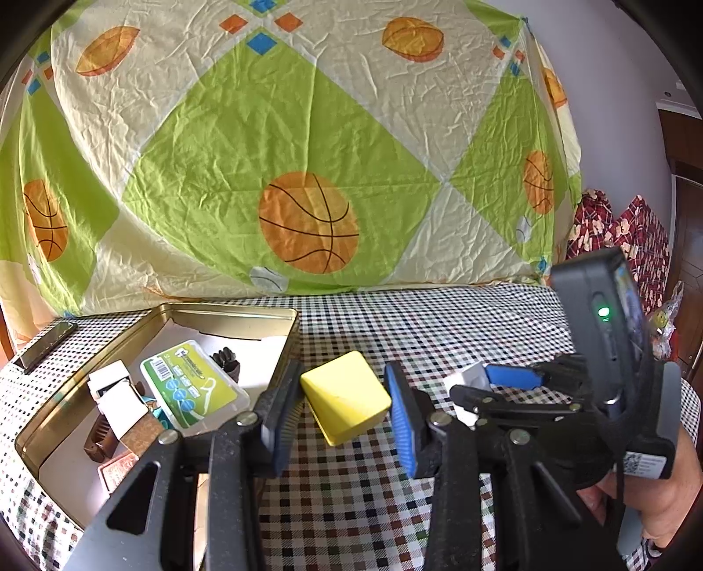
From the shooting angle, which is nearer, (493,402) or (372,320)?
(493,402)

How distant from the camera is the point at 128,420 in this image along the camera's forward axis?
9.3 centimetres

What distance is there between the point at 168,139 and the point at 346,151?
27.4 centimetres

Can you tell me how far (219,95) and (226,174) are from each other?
0.419ft

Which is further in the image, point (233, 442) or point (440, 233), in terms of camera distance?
point (440, 233)

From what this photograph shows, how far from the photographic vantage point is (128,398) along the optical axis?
104 millimetres

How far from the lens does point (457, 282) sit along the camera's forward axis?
512 millimetres

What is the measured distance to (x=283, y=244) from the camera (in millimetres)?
388

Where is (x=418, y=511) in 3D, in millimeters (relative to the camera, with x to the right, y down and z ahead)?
(49, 139, 131)

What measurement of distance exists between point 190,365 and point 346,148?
13.96 inches

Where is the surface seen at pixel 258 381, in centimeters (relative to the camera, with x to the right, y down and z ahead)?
(-8.4, 8.0, 24.8)

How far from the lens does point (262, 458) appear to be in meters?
0.066

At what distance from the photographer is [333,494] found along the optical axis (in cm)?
14.6

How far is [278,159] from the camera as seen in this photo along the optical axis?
33.8cm

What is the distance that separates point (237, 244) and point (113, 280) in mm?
246

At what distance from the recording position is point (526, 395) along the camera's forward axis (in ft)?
0.745

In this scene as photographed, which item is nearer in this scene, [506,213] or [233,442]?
[233,442]
